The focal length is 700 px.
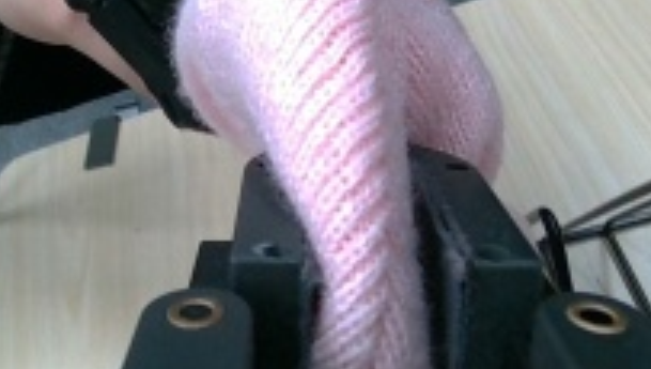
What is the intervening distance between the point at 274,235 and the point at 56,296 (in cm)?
36.4

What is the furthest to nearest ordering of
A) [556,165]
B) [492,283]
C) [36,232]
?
[36,232], [556,165], [492,283]

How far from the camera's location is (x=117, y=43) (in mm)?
228

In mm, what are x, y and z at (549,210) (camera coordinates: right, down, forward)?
(112, 12, 356)

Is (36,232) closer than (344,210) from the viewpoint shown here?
No

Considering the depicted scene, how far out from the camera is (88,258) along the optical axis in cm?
41.9

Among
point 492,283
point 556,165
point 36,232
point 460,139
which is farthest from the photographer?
point 36,232

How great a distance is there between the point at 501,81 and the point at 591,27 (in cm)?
6.9

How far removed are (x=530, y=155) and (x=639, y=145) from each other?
0.06m

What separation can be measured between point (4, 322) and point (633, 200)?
0.35 meters

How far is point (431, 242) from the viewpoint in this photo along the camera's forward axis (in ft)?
0.29

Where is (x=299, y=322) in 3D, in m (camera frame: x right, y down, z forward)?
(-0.003, 0.015, 0.079)

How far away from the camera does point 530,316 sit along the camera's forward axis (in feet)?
0.26

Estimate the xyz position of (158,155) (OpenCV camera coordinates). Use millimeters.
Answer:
(-110, -19, 455)

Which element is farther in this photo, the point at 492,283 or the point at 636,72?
the point at 636,72

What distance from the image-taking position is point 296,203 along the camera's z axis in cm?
8.7

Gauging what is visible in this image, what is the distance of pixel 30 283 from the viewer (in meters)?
0.42

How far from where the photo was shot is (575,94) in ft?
1.34

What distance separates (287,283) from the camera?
0.08 metres

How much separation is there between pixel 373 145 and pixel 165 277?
0.34 m

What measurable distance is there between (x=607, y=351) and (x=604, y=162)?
1.106 ft

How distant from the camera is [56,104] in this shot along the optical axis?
1287 millimetres

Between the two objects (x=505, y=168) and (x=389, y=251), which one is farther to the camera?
(x=505, y=168)
